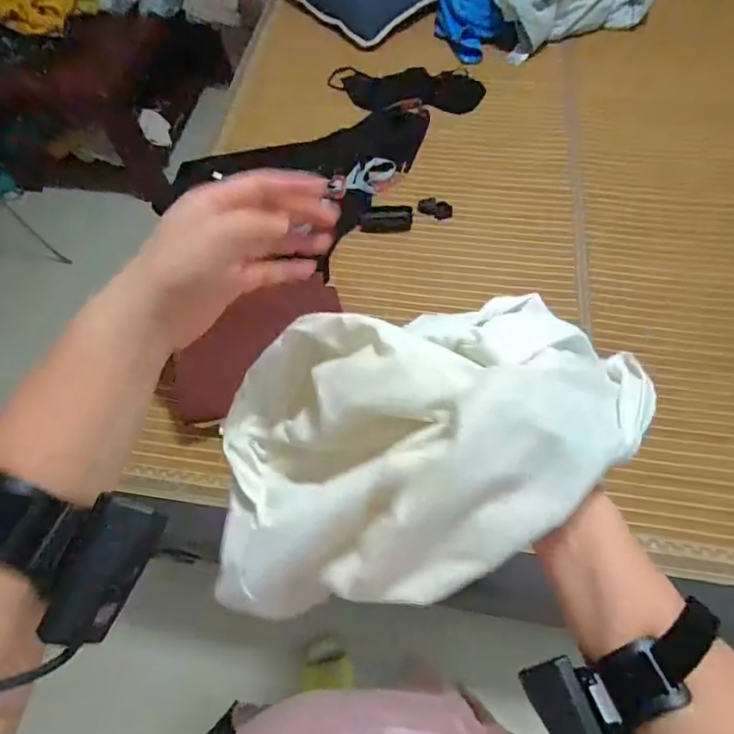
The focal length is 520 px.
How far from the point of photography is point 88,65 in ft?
5.021

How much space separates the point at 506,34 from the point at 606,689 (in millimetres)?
1380

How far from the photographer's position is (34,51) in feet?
4.767

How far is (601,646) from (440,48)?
135.8 centimetres

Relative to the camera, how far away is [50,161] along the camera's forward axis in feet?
5.307

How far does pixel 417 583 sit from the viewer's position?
1.058 feet

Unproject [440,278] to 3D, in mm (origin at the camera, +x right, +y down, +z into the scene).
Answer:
(151, -181, 1072)

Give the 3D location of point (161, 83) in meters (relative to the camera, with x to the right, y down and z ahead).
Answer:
(-0.640, -0.882, 1.631)

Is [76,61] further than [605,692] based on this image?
Yes

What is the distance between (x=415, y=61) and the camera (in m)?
1.277

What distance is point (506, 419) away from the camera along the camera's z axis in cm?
30.4

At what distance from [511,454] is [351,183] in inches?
36.46

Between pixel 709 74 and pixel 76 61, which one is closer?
pixel 709 74

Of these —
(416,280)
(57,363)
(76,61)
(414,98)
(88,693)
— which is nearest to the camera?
(57,363)

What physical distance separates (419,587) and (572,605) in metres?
0.100

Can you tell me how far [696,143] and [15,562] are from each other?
55.03 inches

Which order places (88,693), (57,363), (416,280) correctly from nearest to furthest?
(57,363) < (88,693) < (416,280)

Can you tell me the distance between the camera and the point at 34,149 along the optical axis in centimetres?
159.1

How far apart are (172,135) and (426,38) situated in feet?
2.918

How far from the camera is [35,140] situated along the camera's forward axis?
5.157 feet

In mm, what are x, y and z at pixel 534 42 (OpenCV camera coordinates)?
(399, -772, 1246)

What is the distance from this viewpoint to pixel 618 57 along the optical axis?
4.217 ft
